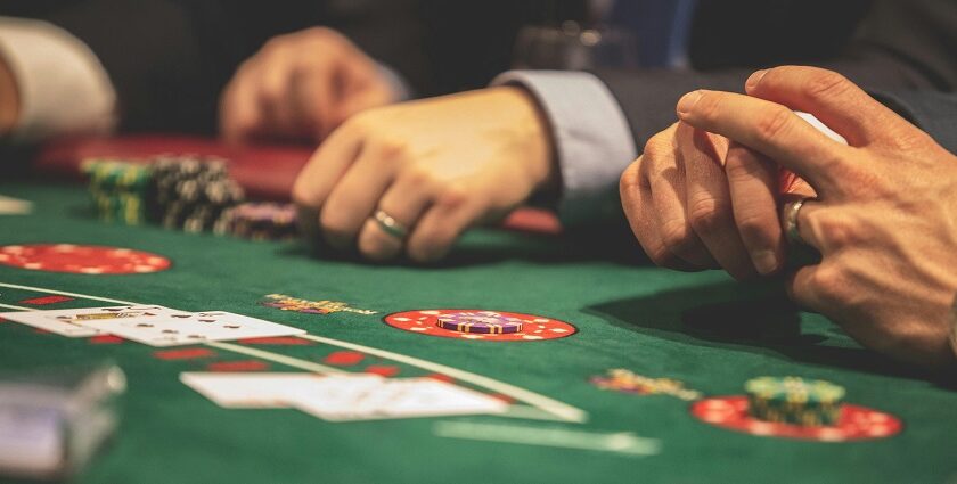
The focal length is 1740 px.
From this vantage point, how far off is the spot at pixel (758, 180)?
852 mm
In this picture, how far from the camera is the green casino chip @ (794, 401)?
682 mm
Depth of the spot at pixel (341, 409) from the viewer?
671 mm
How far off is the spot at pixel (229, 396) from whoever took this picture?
680 mm
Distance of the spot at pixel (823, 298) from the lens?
822 mm
